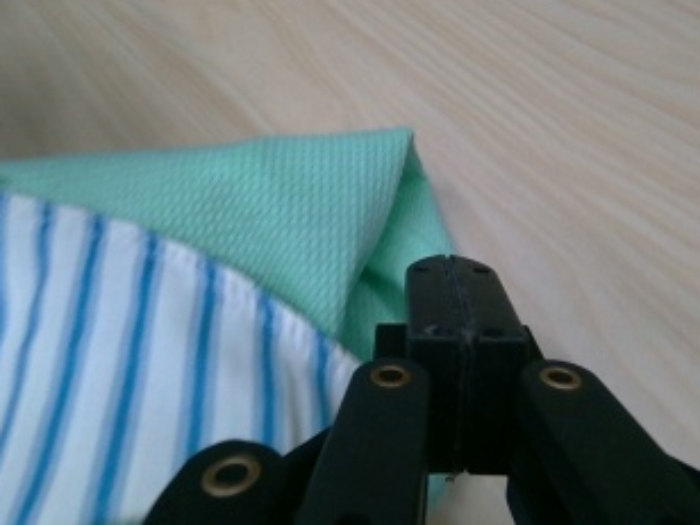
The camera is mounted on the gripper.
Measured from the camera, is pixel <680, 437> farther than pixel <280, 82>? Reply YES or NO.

NO.

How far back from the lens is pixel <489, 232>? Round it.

0.16 m.

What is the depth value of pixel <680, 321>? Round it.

0.14 m.

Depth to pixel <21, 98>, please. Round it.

0.22 m.

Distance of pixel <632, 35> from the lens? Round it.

0.20 m.

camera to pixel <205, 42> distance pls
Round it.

0.22 m.

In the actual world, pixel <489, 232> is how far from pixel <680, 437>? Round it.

0.08 m.

